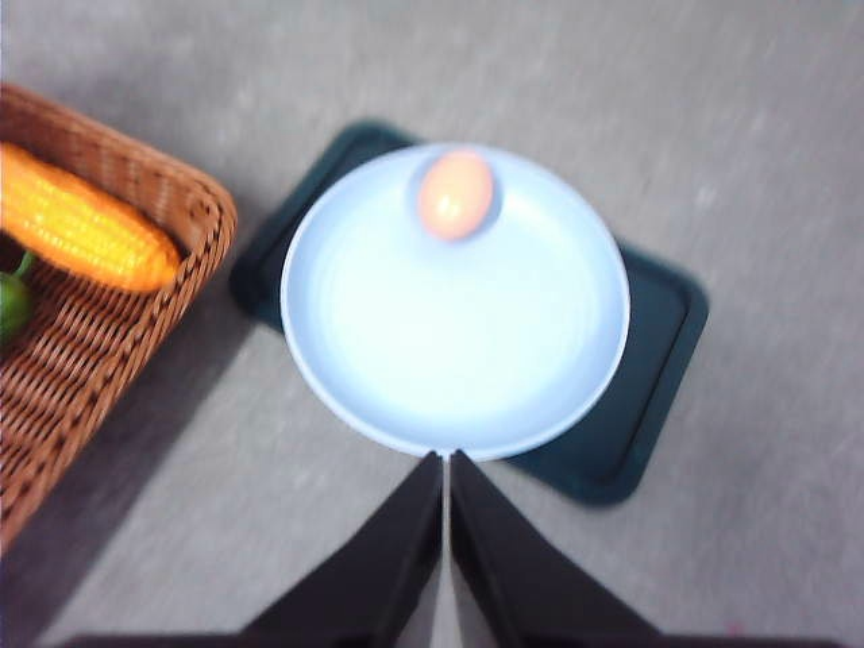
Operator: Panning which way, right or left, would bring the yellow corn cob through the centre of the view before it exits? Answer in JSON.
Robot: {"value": "left"}
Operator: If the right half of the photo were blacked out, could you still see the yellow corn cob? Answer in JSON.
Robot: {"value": "yes"}
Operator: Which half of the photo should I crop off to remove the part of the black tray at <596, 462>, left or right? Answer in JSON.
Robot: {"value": "right"}
